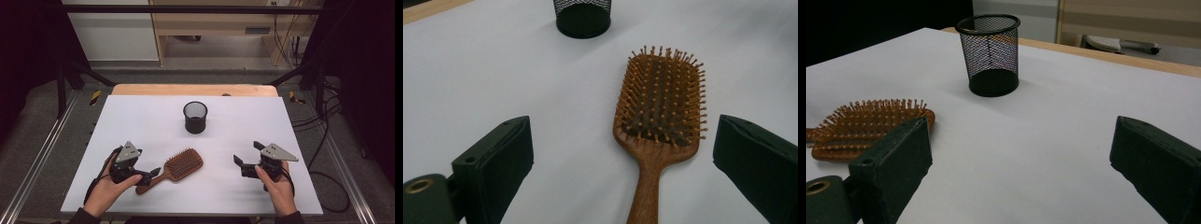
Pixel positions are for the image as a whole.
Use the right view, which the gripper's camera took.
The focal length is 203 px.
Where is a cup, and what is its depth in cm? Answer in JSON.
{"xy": [991, 53], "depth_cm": 26.5}
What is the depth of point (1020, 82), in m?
0.338
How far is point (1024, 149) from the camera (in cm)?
22.2
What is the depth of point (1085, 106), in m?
0.272
